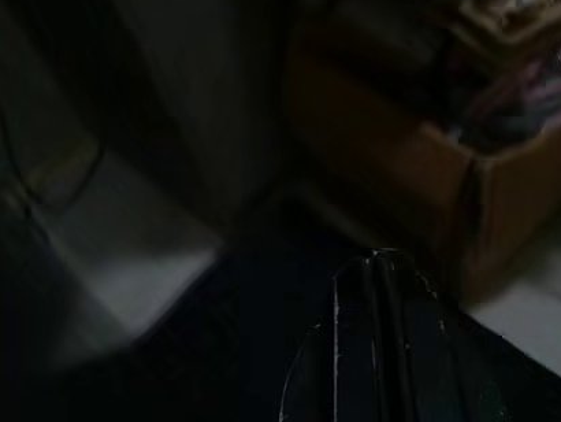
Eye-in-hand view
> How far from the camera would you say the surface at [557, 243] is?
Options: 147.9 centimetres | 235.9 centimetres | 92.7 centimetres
92.7 centimetres
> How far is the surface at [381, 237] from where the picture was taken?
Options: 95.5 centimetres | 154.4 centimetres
95.5 centimetres
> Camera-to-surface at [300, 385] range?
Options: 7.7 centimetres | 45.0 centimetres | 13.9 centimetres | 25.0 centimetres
7.7 centimetres
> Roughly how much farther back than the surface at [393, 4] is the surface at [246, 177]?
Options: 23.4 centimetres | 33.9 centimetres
23.4 centimetres
